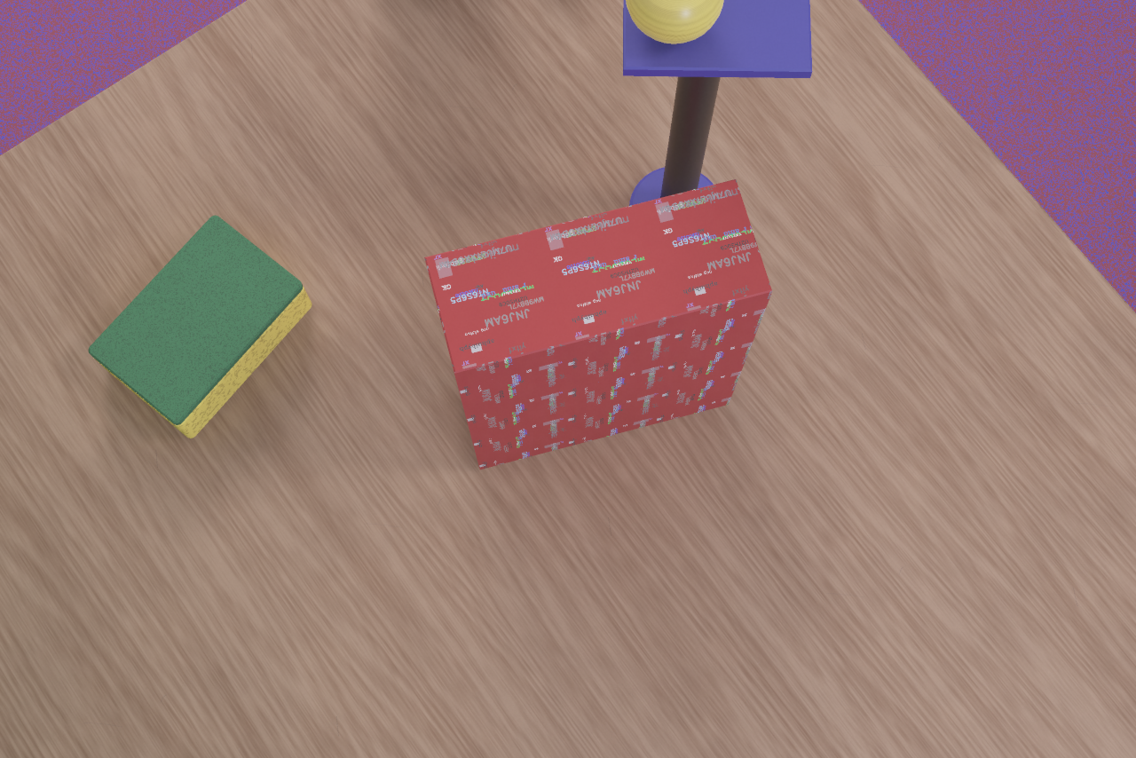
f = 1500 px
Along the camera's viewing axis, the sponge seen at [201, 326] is 34.6 inches out.
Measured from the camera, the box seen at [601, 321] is 27.7 inches away.
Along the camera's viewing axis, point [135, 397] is 35.8 inches out.
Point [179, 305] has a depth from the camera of 34.8 inches.
